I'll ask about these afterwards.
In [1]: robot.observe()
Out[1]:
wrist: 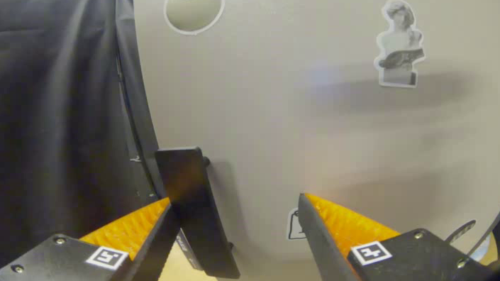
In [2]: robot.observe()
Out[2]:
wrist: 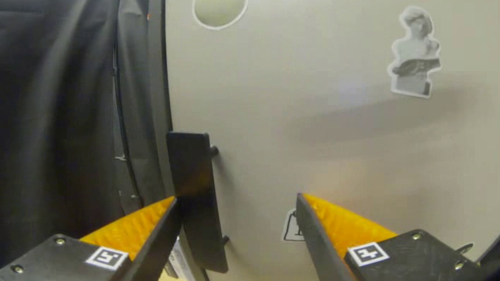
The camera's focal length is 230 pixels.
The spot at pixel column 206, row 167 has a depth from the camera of 13.8 cm.
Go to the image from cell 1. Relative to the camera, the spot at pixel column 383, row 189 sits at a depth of 15.3 cm.
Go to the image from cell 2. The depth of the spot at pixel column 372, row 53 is 12.9 cm.
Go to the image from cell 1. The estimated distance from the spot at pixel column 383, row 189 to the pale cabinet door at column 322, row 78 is 10.6 cm.
